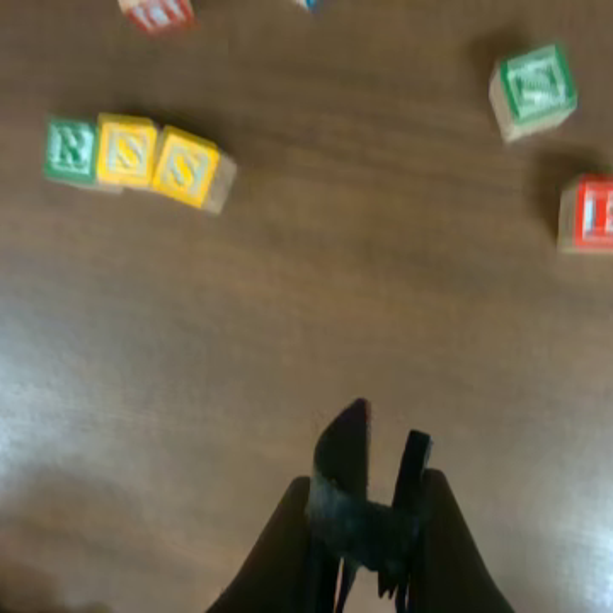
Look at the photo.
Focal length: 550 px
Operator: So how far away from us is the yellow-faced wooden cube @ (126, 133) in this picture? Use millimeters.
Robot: Roughly 290 millimeters
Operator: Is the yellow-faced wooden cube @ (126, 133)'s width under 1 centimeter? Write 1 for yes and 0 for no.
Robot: 0
